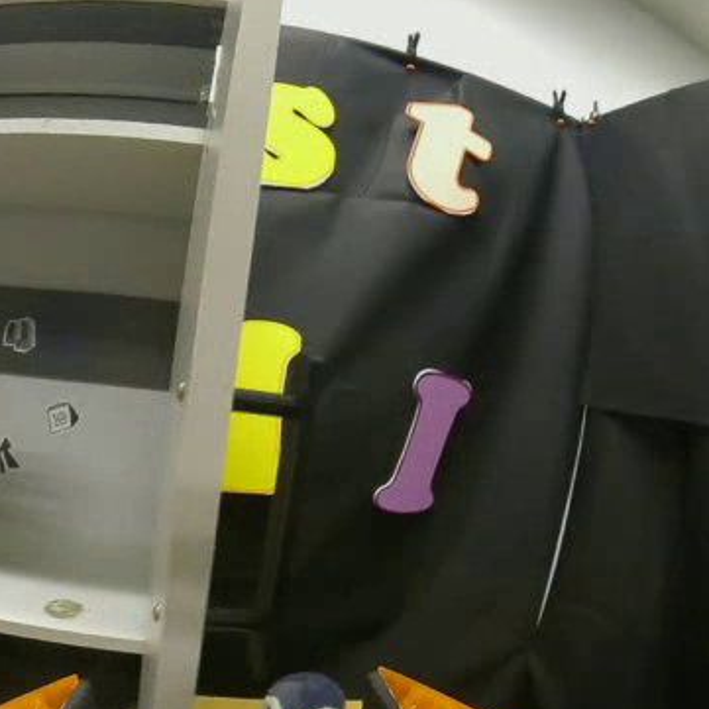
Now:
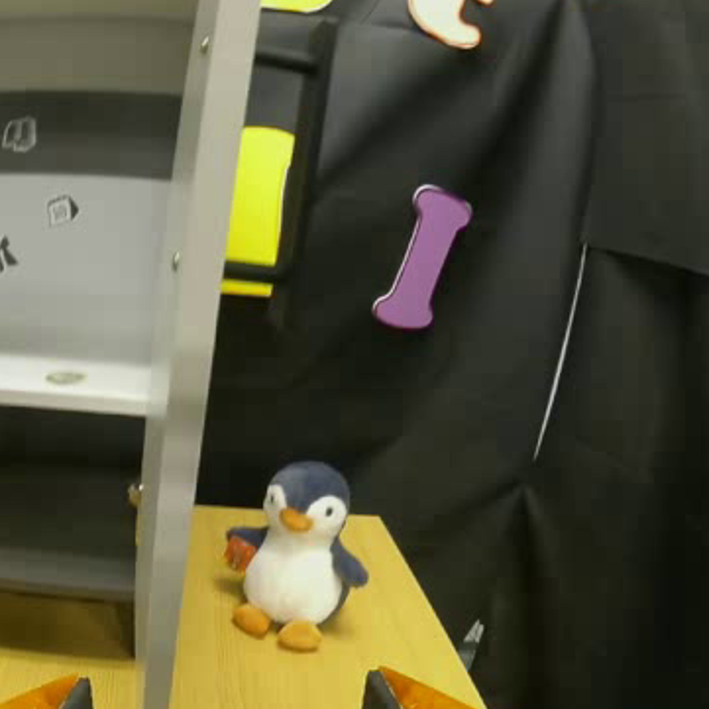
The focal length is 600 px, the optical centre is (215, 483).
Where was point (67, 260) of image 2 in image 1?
[67, 477]
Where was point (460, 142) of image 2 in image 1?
[460, 317]
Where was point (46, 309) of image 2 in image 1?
[45, 535]
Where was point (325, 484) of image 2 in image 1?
[321, 695]
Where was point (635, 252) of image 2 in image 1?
[636, 410]
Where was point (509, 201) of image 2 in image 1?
[509, 375]
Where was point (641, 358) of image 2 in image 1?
[641, 519]
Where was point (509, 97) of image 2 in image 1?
[508, 261]
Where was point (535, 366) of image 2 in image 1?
[536, 538]
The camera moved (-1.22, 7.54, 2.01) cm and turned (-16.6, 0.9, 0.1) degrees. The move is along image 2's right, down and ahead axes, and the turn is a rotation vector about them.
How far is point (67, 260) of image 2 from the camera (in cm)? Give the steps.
In image 1: (67, 477)
Lens distortion: too large to triangulate
Depth ≈ 56.1 cm
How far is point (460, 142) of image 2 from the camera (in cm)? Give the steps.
In image 1: (460, 317)
Lens distortion: too large to triangulate
Depth ≈ 76.5 cm
